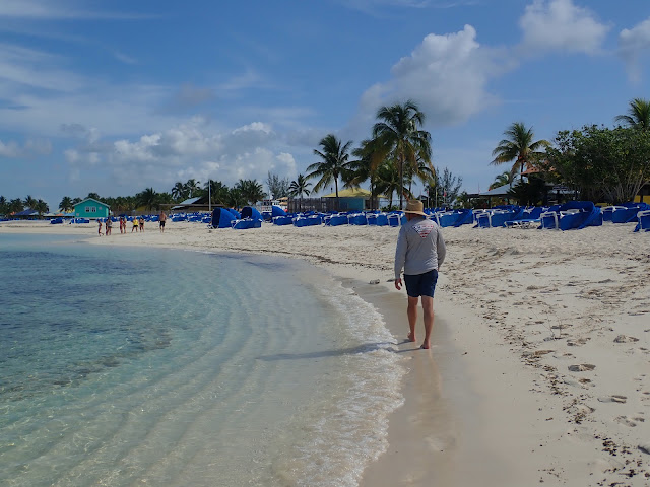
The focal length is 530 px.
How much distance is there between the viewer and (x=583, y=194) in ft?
92.8

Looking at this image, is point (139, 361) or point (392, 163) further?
point (392, 163)

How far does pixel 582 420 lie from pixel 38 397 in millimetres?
4418

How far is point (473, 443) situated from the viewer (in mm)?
3232

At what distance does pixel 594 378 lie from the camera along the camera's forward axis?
3.93 m

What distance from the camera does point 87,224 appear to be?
63938mm

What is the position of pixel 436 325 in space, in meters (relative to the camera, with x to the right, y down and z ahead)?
(1.38, 1.02, 6.63)

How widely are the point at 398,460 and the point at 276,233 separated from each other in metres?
26.1

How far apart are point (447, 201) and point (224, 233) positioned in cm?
3536

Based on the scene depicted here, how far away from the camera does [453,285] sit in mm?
9398

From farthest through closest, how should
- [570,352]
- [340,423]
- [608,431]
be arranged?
[570,352], [340,423], [608,431]

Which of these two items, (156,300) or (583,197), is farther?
(583,197)

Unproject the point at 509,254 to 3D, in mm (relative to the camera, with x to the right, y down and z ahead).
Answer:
(4212, 244, 12180)

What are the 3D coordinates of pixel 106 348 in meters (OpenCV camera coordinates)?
(-2.65, 1.27, 6.46)

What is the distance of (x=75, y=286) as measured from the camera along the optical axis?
12453 mm

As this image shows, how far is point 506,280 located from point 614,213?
10697 millimetres

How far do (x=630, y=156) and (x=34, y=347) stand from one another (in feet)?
82.3

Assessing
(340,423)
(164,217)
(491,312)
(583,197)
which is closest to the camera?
(340,423)

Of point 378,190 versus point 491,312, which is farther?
point 378,190

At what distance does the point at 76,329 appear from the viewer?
764 cm

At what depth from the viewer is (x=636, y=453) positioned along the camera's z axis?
108 inches

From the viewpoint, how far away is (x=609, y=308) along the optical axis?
5.95 metres

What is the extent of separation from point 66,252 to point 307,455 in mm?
24413
